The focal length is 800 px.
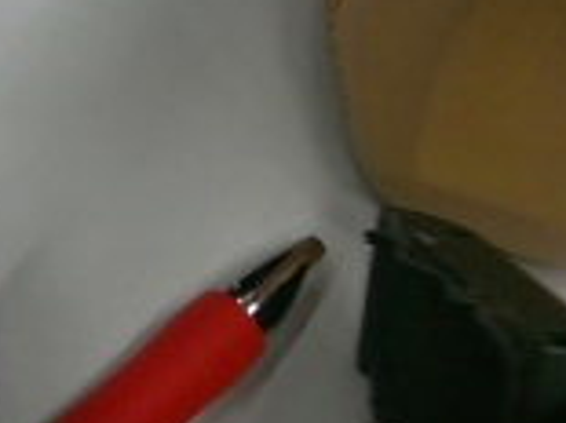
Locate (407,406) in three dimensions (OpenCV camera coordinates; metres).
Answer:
(0.013, 0.021, 0.088)

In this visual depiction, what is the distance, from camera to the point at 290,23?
136 millimetres

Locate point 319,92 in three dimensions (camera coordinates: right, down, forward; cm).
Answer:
(0.5, -1.9, 13.1)

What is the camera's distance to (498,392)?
0.238 feet

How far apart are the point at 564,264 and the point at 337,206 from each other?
3.1 centimetres

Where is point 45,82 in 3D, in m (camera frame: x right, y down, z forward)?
(-0.037, -0.021, 0.121)

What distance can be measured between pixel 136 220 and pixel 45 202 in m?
0.014

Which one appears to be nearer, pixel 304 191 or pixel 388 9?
pixel 388 9

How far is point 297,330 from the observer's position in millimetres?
113

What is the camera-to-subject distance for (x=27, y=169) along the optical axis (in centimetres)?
11.4

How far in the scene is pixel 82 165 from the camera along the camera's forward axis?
11.6 cm

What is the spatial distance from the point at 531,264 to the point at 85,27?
7.6 cm

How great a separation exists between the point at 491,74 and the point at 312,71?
0.043 meters

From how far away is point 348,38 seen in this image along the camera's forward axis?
0.366ft

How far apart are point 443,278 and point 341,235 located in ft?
0.126

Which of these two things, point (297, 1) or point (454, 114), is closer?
point (454, 114)

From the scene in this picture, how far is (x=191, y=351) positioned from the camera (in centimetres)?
9.7

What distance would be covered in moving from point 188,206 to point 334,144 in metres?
0.025

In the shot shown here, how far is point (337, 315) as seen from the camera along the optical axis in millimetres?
115

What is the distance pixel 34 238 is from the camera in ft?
0.360
